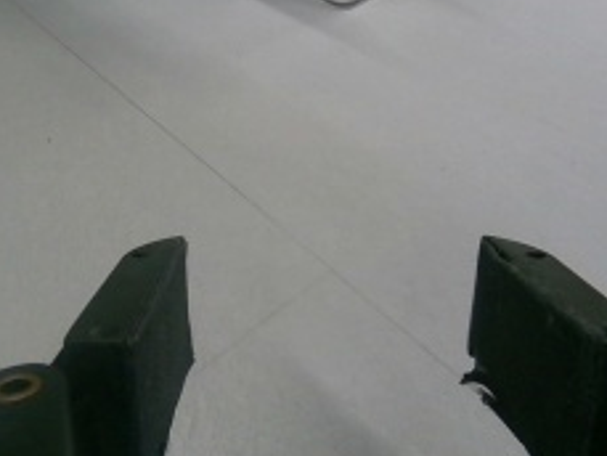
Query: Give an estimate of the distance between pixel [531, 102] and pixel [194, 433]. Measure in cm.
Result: About 17.9 cm, straight-line.
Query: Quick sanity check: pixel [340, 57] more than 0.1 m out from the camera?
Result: yes
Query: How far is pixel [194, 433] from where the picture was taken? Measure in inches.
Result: Around 5.6 in.
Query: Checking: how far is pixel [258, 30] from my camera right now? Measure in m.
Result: I'd estimate 0.266 m.
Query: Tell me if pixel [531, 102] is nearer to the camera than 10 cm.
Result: no
